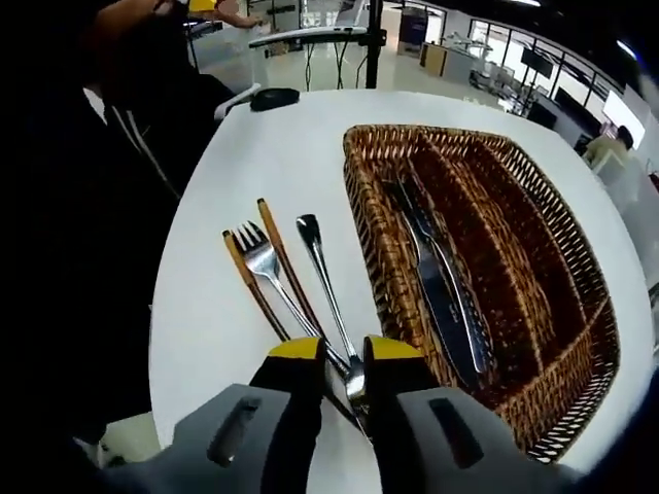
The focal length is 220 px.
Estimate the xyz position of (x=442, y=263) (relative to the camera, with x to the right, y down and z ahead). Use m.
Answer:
(0.083, 0.020, 0.165)

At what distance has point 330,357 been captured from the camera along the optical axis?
13.1cm

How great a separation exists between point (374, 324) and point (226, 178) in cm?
23.0

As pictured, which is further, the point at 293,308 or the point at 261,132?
the point at 261,132

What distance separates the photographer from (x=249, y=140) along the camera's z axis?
0.28 metres

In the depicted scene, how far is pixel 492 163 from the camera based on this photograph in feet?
0.65

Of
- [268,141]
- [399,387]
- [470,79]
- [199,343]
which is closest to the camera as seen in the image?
[399,387]

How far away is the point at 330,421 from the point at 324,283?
103mm

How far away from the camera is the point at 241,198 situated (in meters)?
0.21

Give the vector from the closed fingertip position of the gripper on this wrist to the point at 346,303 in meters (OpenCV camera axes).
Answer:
(-0.008, -0.009, 0.027)

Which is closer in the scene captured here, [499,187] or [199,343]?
[199,343]

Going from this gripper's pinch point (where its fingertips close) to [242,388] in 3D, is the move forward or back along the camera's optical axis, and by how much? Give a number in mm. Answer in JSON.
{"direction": "back", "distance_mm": 68}

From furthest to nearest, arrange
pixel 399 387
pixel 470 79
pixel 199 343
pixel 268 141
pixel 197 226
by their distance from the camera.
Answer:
1. pixel 470 79
2. pixel 268 141
3. pixel 197 226
4. pixel 199 343
5. pixel 399 387

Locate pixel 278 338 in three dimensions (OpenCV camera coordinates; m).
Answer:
(-0.044, 0.069, 0.137)

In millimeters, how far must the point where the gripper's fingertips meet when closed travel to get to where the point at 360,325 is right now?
19

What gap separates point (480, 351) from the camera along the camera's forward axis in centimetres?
12.2

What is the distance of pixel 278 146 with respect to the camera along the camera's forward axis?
0.27 metres

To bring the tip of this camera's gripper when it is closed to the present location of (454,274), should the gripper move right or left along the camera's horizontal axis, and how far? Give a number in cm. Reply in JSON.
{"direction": "right", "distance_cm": 8.0}

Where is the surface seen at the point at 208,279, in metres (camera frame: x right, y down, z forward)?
(-0.113, 0.034, 0.159)

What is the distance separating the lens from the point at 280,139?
27.8 centimetres

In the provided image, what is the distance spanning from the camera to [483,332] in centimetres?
13.0

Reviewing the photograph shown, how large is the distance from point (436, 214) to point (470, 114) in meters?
0.37

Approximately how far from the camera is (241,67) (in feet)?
1.90

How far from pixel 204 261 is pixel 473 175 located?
0.31 metres

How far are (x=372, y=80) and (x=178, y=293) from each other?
0.74 metres

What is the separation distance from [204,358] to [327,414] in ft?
0.32
